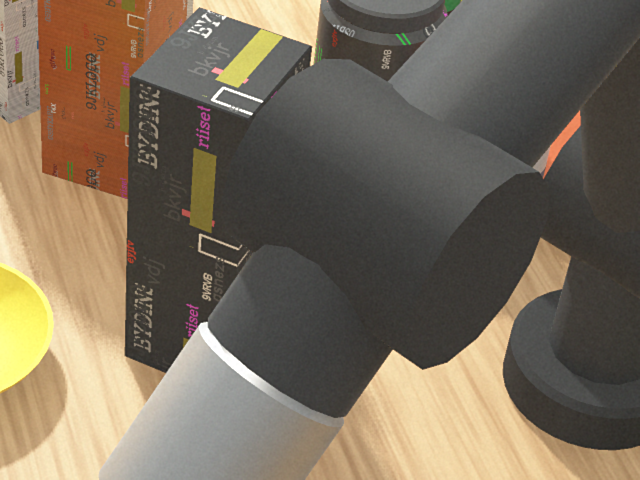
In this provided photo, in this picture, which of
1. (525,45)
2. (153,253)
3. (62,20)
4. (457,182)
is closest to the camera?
(457,182)

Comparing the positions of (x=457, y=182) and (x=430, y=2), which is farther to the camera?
(x=430, y=2)

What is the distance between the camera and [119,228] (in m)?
1.01

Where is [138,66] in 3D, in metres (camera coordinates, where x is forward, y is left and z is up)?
(0.955, 0.109, 0.104)

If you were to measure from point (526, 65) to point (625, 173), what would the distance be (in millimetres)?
209

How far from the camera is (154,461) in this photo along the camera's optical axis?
0.56m

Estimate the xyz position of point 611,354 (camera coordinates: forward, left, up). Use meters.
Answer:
(0.882, -0.162, -0.064)

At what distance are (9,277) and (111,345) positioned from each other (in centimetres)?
7.2

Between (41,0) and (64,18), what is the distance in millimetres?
17

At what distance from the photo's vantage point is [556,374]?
89.9 centimetres

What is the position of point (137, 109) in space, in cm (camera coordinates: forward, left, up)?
(80.2, 9.2, 6.6)

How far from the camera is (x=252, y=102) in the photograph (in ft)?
2.57

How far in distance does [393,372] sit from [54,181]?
265 mm

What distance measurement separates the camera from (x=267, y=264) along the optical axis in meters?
0.56

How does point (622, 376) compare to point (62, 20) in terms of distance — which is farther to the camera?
point (62, 20)

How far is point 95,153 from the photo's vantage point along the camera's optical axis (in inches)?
39.86

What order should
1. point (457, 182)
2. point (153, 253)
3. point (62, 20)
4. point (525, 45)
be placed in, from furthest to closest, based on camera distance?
point (62, 20), point (153, 253), point (525, 45), point (457, 182)

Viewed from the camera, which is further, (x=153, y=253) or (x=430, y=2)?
(x=430, y=2)

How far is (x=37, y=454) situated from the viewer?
866 mm

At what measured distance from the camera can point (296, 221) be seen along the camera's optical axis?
548mm

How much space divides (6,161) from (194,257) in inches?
9.78

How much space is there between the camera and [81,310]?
0.95 m
